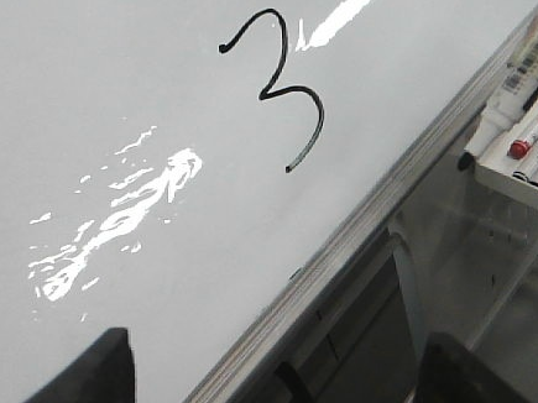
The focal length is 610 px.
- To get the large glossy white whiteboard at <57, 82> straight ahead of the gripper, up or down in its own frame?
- up
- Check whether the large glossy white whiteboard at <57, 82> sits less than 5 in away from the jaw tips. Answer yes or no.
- no
